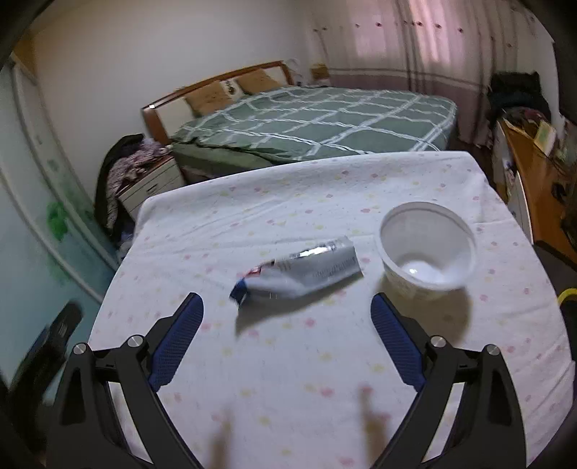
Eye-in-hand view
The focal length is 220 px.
**I want to know how far the spot at pixel <196, 284> is from the camera. Report lengths in millimetres.**
In this image, the depth of the spot at pixel <196, 284> is roughly 233 mm.

**Is the distance from the camera to the spot at pixel <194, 114> smaller than the distance from the camera to the spot at pixel <350, 86>? Yes or no?**
Yes

**At what distance from the camera does the spot at pixel <167, 407> appear in millimetres?**
The depth at the spot at pixel <167, 407> is 133 mm.

**Which is the more distant of the spot at pixel <383, 386> and the spot at pixel <369, 261>?**
Of the two, the spot at pixel <383, 386> and the spot at pixel <369, 261>, the farther is the spot at pixel <369, 261>.

